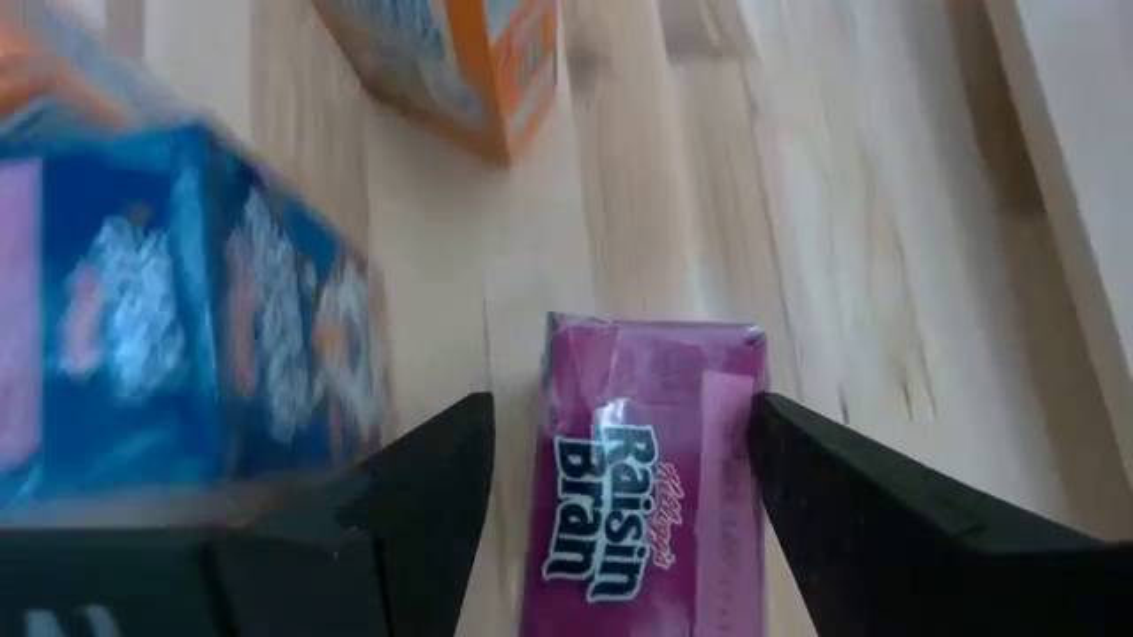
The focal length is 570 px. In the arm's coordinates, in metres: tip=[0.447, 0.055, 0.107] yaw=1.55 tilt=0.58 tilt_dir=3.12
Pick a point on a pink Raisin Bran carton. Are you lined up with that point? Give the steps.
Pink Raisin Bran carton: at (647, 529)
Where the gripper would land: (623, 417)
Gap right in the image ≈ 0.004 m
Gap up in the image ≈ -0.020 m
Image right, in the arm's axes = (cos(yaw), sin(yaw)) = (cos(1.55), sin(1.55)) = (0.021, 1.000)
Image up, in the arm's axes = (-sin(yaw), cos(yaw)) = (-1.000, 0.021)
Move = gap right × image right + gap up × image up = 0.004 × (0.021, 1.000) + (-0.020) × (-1.000, 0.021) = (0.020, 0.004) m
Target = tip + move = (0.447, 0.055) + (0.020, 0.004) = (0.467, 0.059) m
Distance to move = √(0.020² + 0.004²) = 0.02040 m
Lined up (within 0.02 m)? 0.02040 ≥ 0.02, so no
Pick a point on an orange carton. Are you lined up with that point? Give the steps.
Orange carton: at (450, 55)
Where the gripper would land: (623, 417)
Gap right in the image ≈ -0.045 m
Gap up in the image ≈ 0.107 m
Image right, in the arm's axes = (cos(yaw), sin(yaw)) = (cos(1.55), sin(1.55)) = (0.021, 1.000)
Image up, in the arm's axes = (-sin(yaw), cos(yaw)) = (-1.000, 0.021)
Move = gap right × image right + gap up × image up = -0.045 × (0.021, 1.000) + 0.107 × (-1.000, 0.021) = (-0.108, -0.043) m
Target = tip + move = (0.447, 0.055) + (-0.108, -0.043) = (0.339, 0.012) m
Distance to move = √((-0.108)² + (-0.043)²) = 0.116 m
Lined up (within 0.02 m)? 0.116 ≥ 0.02, so no
